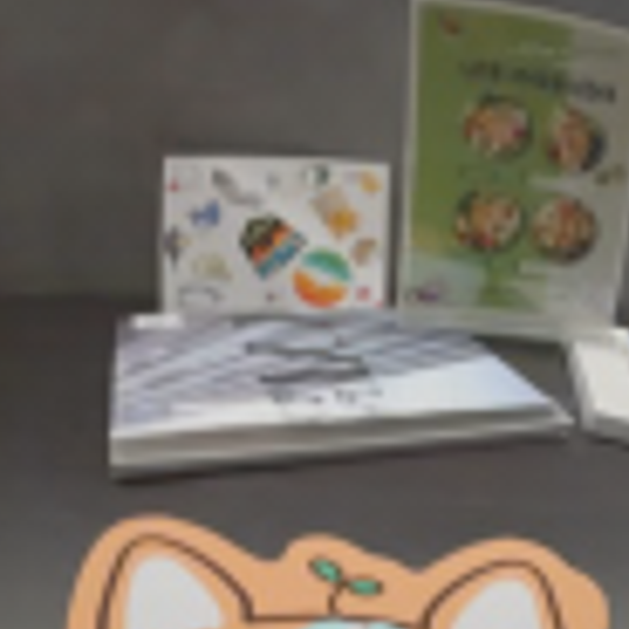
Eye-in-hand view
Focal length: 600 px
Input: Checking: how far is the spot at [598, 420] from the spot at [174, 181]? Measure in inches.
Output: 16.1
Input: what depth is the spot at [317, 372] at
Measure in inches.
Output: 16.7
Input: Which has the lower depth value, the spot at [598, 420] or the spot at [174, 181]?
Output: spot at [598, 420]
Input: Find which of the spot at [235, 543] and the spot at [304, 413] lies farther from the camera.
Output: spot at [304, 413]
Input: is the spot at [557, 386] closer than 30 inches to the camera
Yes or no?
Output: Yes.
